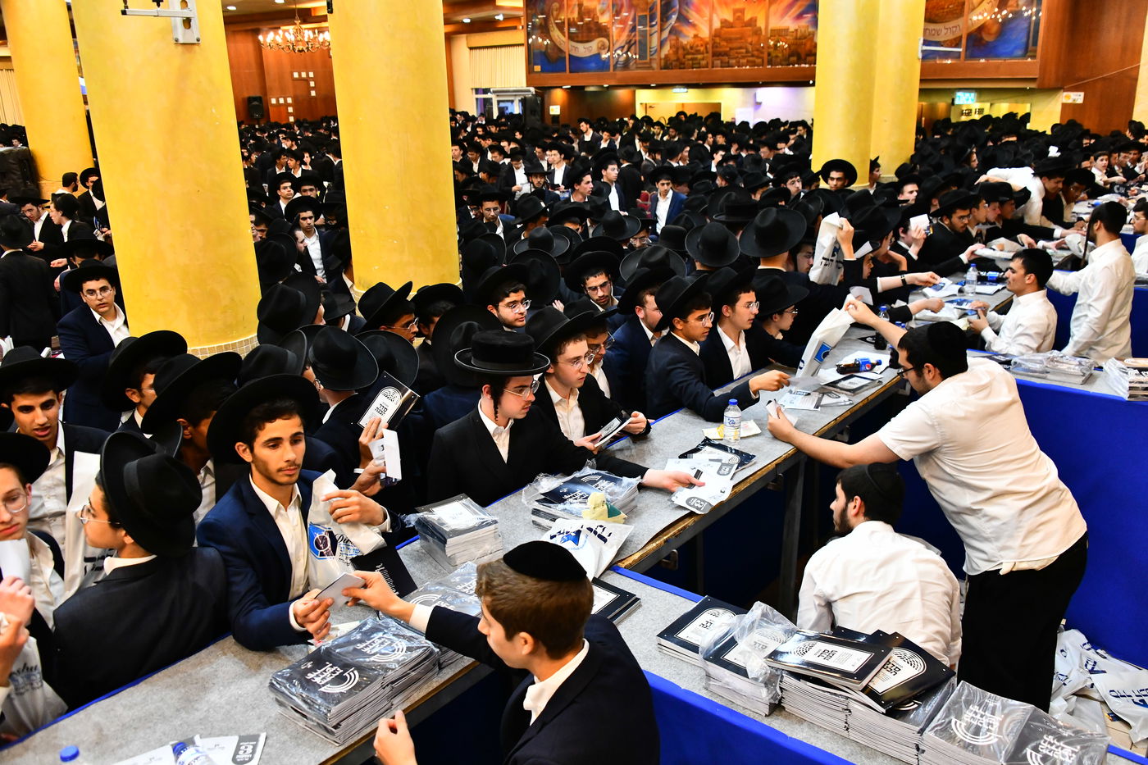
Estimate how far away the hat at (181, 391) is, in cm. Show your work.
Edge pixels: (141, 427), (242, 358)
Physical size ≈ 35.0 cm
Size in the image = sqrt((242 - 141)^2 + (427 - 358)^2) = 122 px
Focal length ≈ 890 px
Distance = focal length * physical size / size in the image = 890 * 35.0 / 122 = 255.3 cm
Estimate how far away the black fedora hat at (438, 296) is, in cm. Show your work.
Edge pixels: (414, 310), (462, 290)
Physical size ≈ 23.8 cm
Size in the image = sqrt((462 - 414)^2 + (310 - 290)^2) = 52 px
Distance = focal length * physical size / size in the image = 890 * 23.8 / 52 = 407.3 cm
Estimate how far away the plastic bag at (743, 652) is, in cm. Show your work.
Edge pixels: (773, 608), (727, 699)
Physical size ≈ 23.2 cm
Size in the image = sqrt((773 - 727)^2 + (699 - 608)^2) = 102 px
Distance = focal length * physical size / size in the image = 890 * 23.2 / 102 = 202.4 cm
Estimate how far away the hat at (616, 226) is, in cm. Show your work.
Edge pixels: (600, 221), (639, 231)
Physical size ≈ 26.7 cm
Size in the image = sqrt((639 - 600)^2 + (231 - 221)^2) = 40 px
Distance = focal length * physical size / size in the image = 890 * 26.7 / 40 = 594.1 cm
